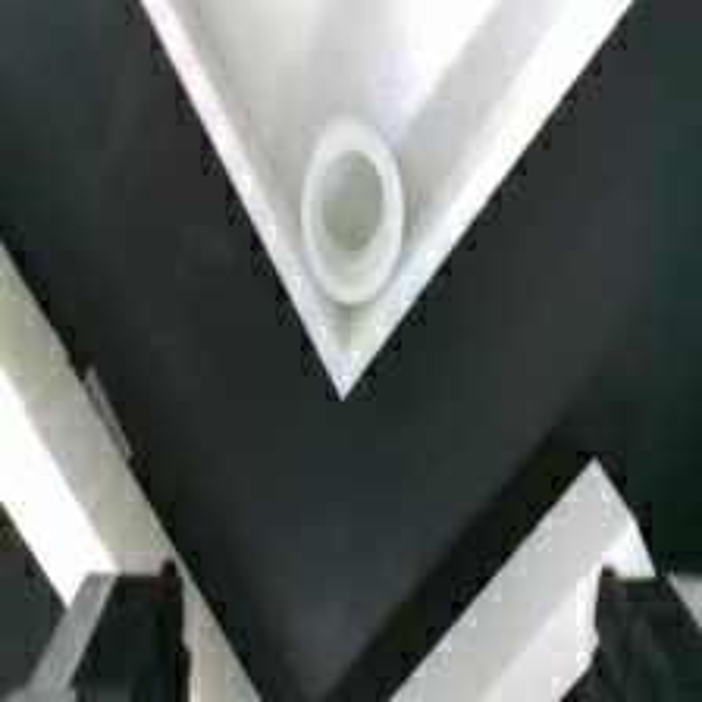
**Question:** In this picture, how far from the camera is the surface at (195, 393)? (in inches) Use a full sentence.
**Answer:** Seen from the camera, the surface at (195, 393) lies at a depth of 7.9 inches.

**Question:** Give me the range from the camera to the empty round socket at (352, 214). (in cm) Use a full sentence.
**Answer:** Along the camera's viewing axis, the empty round socket at (352, 214) is 18.9 centimeters out.

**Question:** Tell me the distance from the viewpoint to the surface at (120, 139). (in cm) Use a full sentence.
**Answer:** The surface at (120, 139) is at a depth of 18.4 centimeters.

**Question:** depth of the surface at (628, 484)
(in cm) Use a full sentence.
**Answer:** The estimated depth of the surface at (628, 484) from the camera is 21.5 centimeters.

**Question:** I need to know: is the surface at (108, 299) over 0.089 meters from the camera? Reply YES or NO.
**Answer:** YES

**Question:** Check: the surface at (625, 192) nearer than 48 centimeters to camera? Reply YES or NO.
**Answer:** YES

